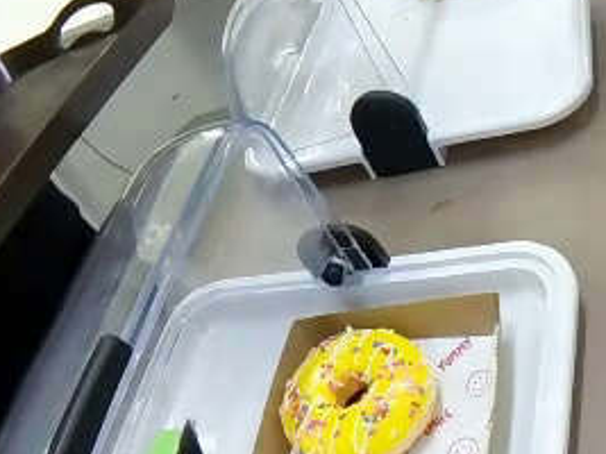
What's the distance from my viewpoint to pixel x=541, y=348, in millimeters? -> Roughly 444mm
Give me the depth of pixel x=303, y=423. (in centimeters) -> Roughly 47.2cm
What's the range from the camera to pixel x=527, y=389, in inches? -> Roughly 17.3in
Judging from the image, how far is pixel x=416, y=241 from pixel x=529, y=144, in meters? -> Roughly 0.115m
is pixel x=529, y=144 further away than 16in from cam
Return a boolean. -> True
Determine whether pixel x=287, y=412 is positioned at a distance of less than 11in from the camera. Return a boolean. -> False
